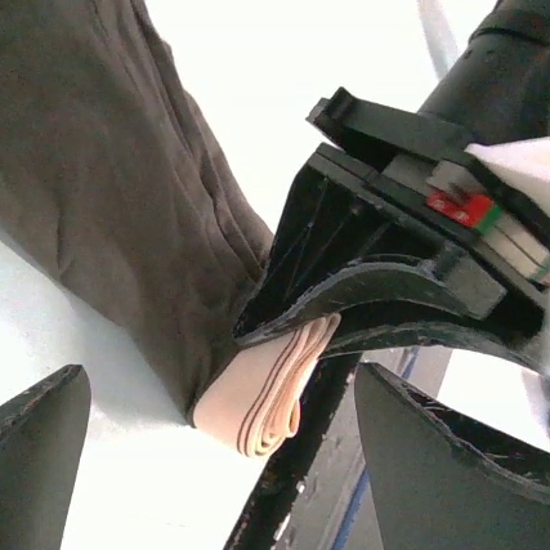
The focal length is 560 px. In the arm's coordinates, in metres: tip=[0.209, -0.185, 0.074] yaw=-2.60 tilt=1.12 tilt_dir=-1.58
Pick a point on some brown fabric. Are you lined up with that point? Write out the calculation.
Brown fabric: at (30, 81)
Where the gripper would land, going straight down: (219, 378)
Gap right in the image ≈ -0.026 m
Gap up in the image ≈ 0.087 m
Image right, in the arm's axes = (cos(yaw), sin(yaw)) = (cos(-2.60), sin(-2.60)) = (-0.857, -0.516)
Image up, in the arm's axes = (-sin(yaw), cos(yaw)) = (0.516, -0.857)
Move = gap right × image right + gap up × image up = -0.026 × (-0.857, -0.516) + 0.087 × (0.516, -0.857) = (0.067, -0.061) m
New position = tip + move = (0.209, -0.185) + (0.067, -0.061) = (0.276, -0.246) m
Length of the move = √(0.067² + (-0.061)²) = 0.091 m
Lined up (within 0.02 m)? 0.091 ≥ 0.02, so no
